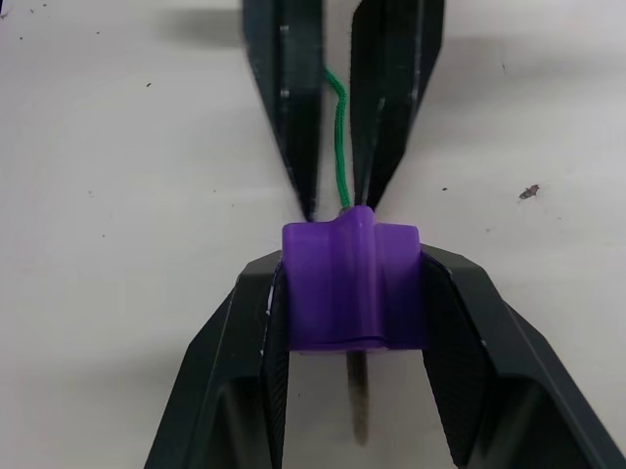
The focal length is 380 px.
Of the two, pixel column 199, row 208 and pixel column 269, row 450, which is closest to the camera? Use a full sentence. Looking at pixel column 199, row 208 and pixel column 269, row 450, the camera sits closer to pixel column 269, row 450.
What is the depth value of pixel column 226, row 237, in cm? Roughly is fine. Use a full sentence. The distance between the lens and pixel column 226, row 237 is 11 centimeters.
Camera distance of pixel column 397, row 82, in cm? Roughly is fine. Use a full sentence. The distance between the lens and pixel column 397, row 82 is 9 centimeters.
If you measured from the camera, would pixel column 264, row 400 or pixel column 447, row 218 be closer? Use a full sentence. Of the two, pixel column 264, row 400 and pixel column 447, row 218, the one nearest the camera is pixel column 264, row 400.
What depth would a depth sensor at the camera report for pixel column 589, row 254, in cm? Roughly is fine. Use a full sentence. Relative to the camera, pixel column 589, row 254 sits at a depth of 11 centimeters.
